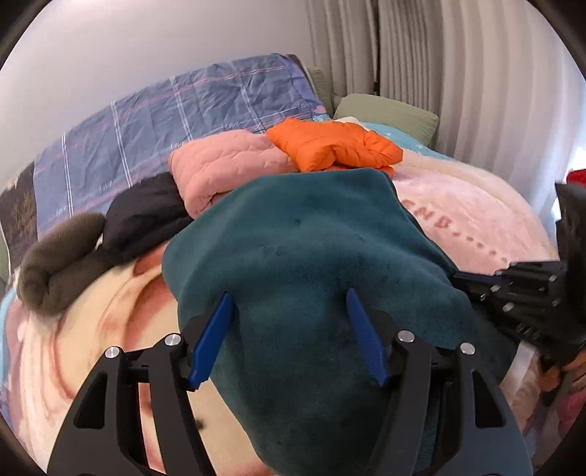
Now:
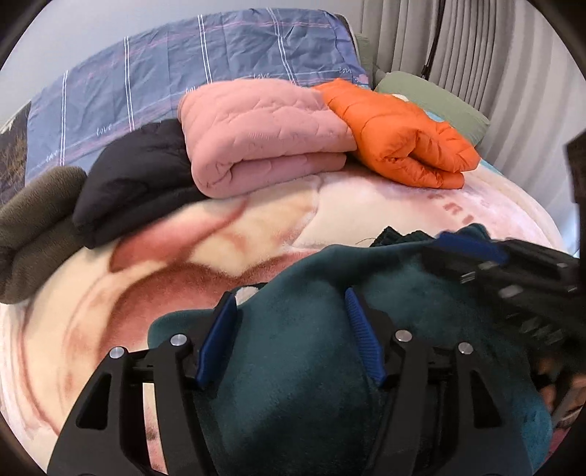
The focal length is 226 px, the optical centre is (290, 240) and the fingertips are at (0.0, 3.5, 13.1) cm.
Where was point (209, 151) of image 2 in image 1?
[193, 190]
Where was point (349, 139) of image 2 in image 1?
[290, 165]
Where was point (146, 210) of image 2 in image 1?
[157, 235]
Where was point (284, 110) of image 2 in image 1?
[240, 155]
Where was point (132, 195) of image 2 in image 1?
[146, 226]
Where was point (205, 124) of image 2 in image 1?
[189, 173]
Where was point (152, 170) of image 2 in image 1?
[159, 208]
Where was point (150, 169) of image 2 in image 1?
[157, 207]
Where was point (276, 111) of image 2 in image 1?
[235, 156]
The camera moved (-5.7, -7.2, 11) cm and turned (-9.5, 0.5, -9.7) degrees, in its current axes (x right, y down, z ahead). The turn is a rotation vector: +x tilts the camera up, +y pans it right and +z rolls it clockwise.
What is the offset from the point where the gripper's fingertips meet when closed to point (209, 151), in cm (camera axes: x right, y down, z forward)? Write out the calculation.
Match in image 1: (193, 190)
Lens distortion: large, but it has little effect on this depth
With the camera's turn undone = (193, 190) rotated by (9.5, -0.5, 9.7) degrees = (199, 131)
Parallax in y = 131 - 151 = -20 px
Pixels from centre = 131 - 240 = -109 px
Depth = (focal length * move down - pixels from centre * move ahead) / parallax = (226 * (-7.2) - (-109) * 11) / (-20) = (-1627.2 - (-1199)) / (-20) = -428.2 / (-20) = 21.4 cm
Right of the camera ~ -8.6 cm
Down from the camera ~ -9.5 cm
Offset = (right, down, depth) - fingertips = (-8.6, -9.5, 21.4) - (0.0, 3.5, 13.1) = (-8.6, -13.0, 8.3) cm
Would closing now pinch that exact spot? no
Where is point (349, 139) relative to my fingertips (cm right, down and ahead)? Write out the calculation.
Match in image 1: (290, 165)
Lens distortion: too large to triangulate
Estimated depth ~ 28.6 cm
Right of the camera ~ 8.3 cm
Down from the camera ~ -14.2 cm
Offset = (right, down, depth) - fingertips = (8.3, -14.2, 28.6) - (0.0, 3.5, 13.1) = (8.3, -17.7, 15.5) cm
Would closing now pinch that exact spot? no
